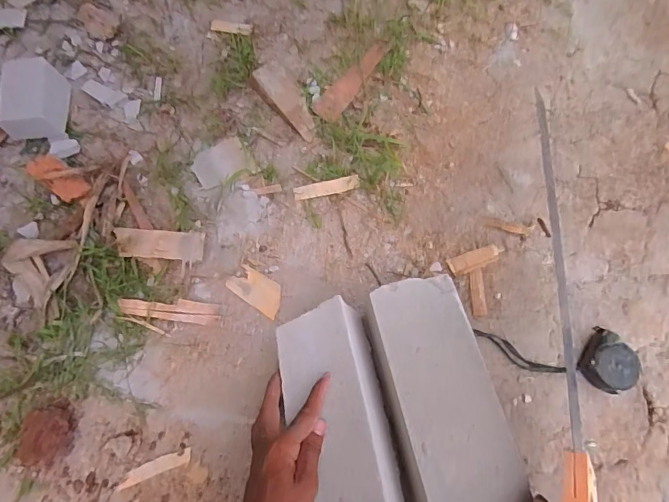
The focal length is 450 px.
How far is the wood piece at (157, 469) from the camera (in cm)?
57.4
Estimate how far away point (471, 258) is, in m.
0.645
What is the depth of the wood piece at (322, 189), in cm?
70.3
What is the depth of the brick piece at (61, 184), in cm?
66.2
